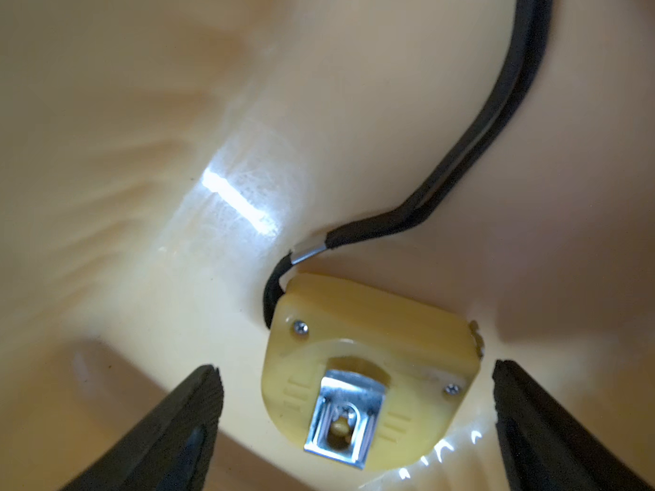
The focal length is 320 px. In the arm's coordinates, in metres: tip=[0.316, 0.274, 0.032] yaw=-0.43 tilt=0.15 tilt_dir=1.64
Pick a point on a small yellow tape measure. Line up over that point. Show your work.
Small yellow tape measure: at (374, 328)
Where the gripper would land: (355, 390)
Gap right in the picture ≈ 0.005 m
Gap up in the picture ≈ 0.021 m
Picture right, in the arm's axes = (cos(yaw), sin(yaw)) = (cos(-0.43), sin(-0.43)) = (0.909, -0.417)
Picture up, in the arm's axes = (-sin(yaw), cos(yaw)) = (0.417, 0.909)
Move = gap right × picture right + gap up × picture up = 0.005 × (0.909, -0.417) + 0.021 × (0.417, 0.909) = (0.013, 0.017) m
New position = tip + move = (0.316, 0.274) + (0.013, 0.017) = (0.329, 0.291) m
Distance to move = √(0.013² + 0.017²) = 0.021 m
Already lined up (within 0.02 m)? 0.021 ≥ 0.02, so no
